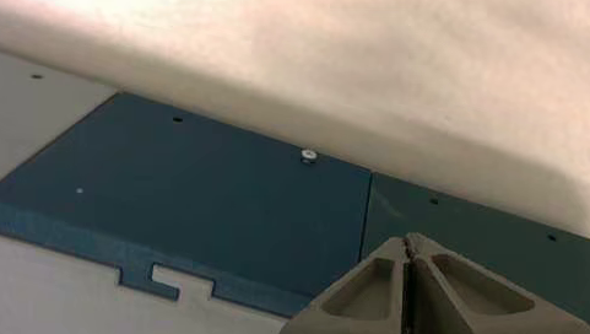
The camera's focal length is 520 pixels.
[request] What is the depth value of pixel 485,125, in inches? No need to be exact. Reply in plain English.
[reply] The distance from the camera to pixel 485,125 is 7 in.
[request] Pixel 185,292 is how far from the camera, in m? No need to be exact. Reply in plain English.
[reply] Looking through the camera, pixel 185,292 is about 0.14 m away.
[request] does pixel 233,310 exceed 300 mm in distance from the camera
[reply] No.
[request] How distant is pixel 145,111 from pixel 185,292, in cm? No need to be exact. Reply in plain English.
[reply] Measured in 3D, the distance from pixel 185,292 to pixel 145,111 is 8 cm.
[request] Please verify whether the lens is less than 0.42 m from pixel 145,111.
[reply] Yes.
